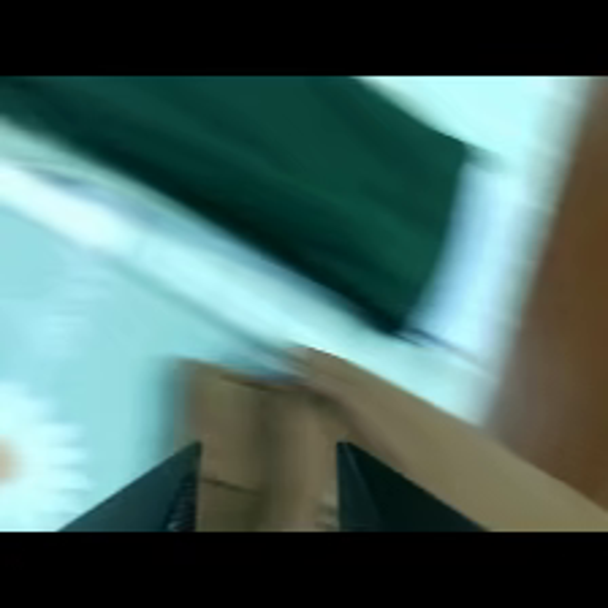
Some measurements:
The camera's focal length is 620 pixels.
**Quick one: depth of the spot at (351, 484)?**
about 17.4 centimeters

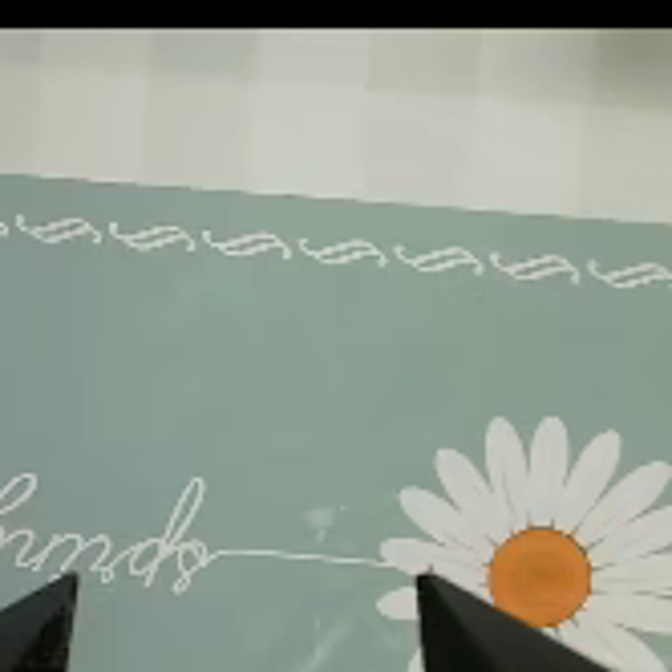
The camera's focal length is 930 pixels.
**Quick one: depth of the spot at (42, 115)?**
about 35.4 centimeters

